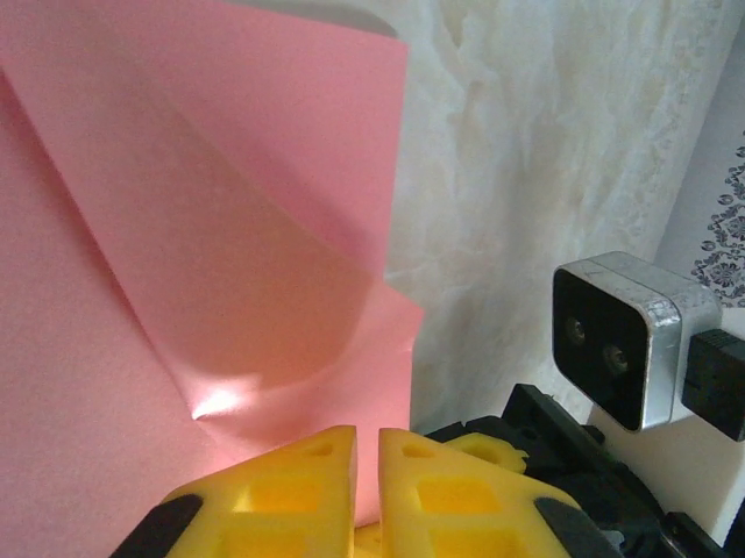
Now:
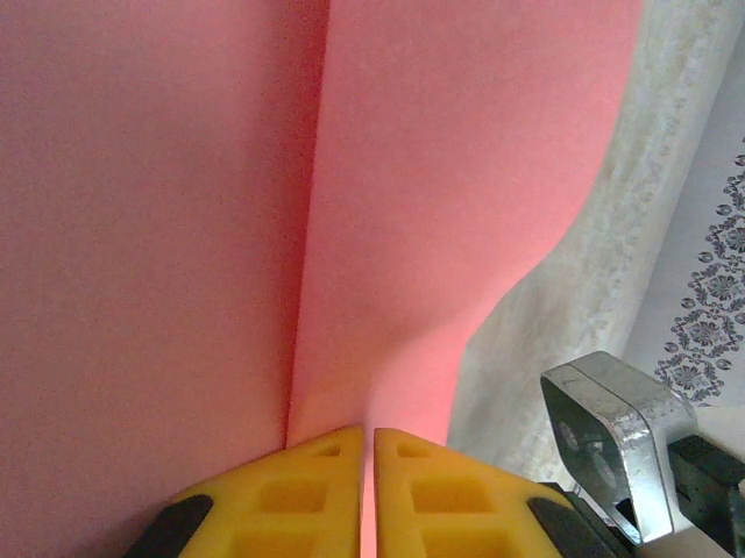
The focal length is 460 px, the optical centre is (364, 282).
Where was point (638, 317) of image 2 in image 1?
hidden
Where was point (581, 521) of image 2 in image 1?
on the gripper
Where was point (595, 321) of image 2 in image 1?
hidden
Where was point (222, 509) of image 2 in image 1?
on the gripper
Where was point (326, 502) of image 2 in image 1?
on the gripper
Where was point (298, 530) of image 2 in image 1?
on the gripper
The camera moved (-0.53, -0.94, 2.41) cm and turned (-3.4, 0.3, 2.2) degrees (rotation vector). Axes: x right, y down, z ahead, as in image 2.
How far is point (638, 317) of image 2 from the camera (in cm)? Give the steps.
Same point in image 1: hidden, so can't triangulate
Depth by eye ≈ 59.2 cm
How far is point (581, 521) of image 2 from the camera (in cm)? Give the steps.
Same point in image 1: it moves with the camera, so can't triangulate
Depth by eye ≈ 5.9 cm
